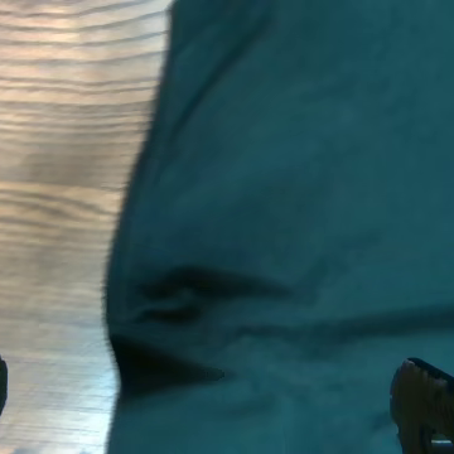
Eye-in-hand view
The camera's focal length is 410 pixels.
side offset the cloth near (361, 225): right 8.7 centimeters
the cloth near (361, 225) camera distance: 22.3 centimeters
